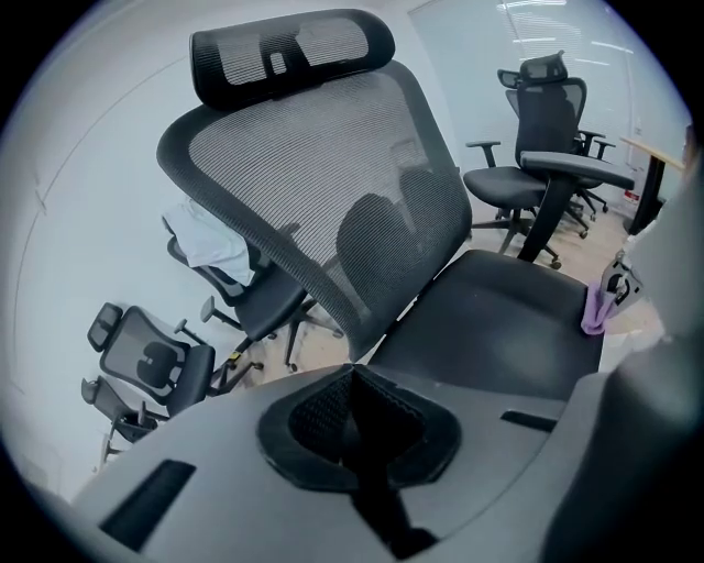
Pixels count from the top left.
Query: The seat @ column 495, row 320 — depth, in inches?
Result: 11.8
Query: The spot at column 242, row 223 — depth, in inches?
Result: 7.1
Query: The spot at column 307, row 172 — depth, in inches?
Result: 8.1
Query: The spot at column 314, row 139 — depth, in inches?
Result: 7.7
